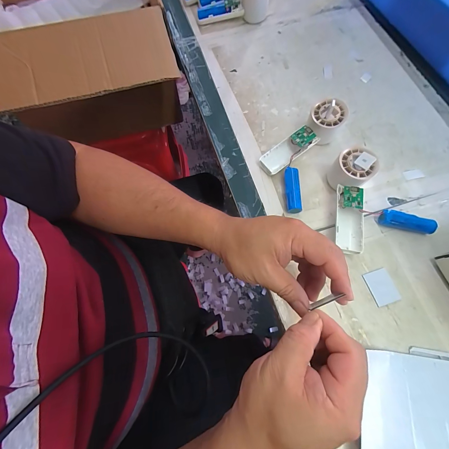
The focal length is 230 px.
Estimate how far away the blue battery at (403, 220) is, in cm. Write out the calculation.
Edges: (378, 215), (437, 228)
Actual span ≈ 9.1 cm
Span in the image = √((437 − 378)² + (228 − 215)²) = 60 px
Distance from the camera = focal length × actual span / span in the image = 230 × 9.1 / 60 = 34.9 cm
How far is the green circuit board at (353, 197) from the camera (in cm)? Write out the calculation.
Edges: (352, 186), (352, 208)
Actual span ≈ 3.1 cm
Span in the image = 208 − 186 = 22 px
Distance from the camera = focal length × actual span / span in the image = 230 × 3.1 / 22 = 32.4 cm
